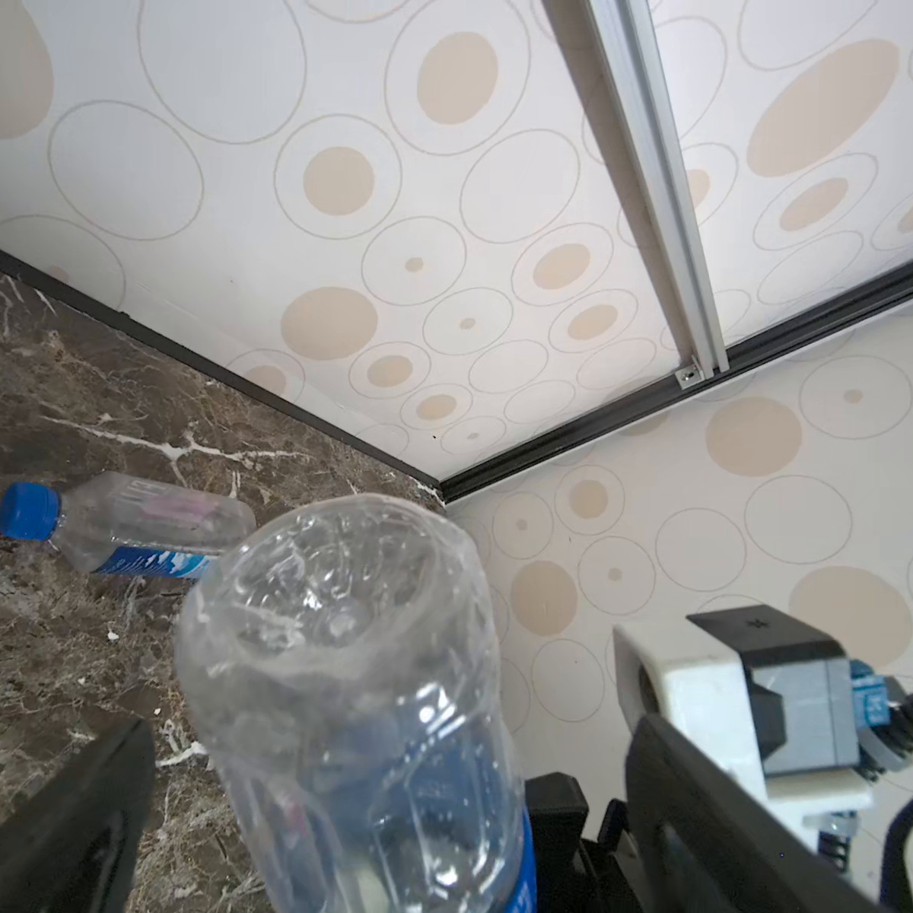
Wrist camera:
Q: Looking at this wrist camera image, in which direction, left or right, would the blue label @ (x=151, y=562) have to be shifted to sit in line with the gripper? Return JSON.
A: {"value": "right"}
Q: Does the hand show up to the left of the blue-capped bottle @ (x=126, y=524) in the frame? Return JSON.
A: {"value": false}
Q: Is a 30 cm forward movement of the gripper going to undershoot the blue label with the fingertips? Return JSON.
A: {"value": false}
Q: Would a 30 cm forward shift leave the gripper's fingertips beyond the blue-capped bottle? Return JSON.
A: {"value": true}
